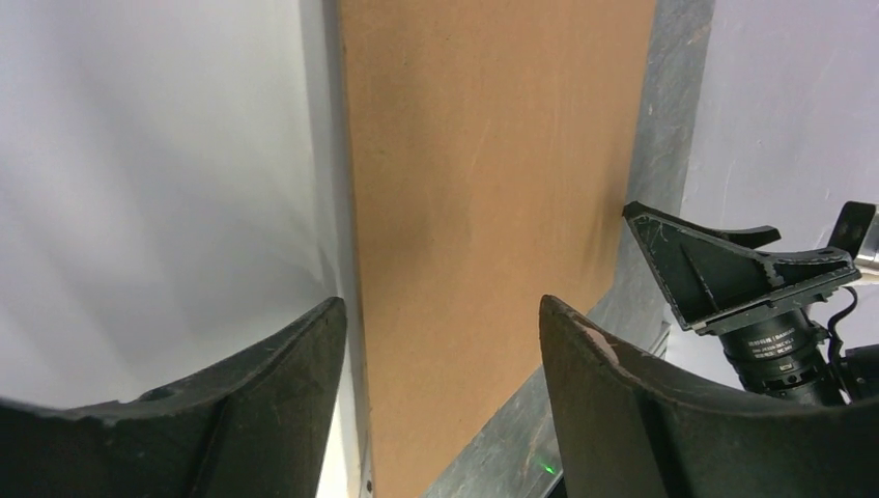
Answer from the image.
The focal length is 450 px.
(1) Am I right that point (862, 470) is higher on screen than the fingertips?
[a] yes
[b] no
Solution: b
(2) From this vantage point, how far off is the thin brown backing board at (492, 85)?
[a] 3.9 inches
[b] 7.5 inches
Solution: b
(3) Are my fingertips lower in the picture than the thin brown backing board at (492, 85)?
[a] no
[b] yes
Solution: b
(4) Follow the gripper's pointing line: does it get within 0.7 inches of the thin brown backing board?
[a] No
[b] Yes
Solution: a
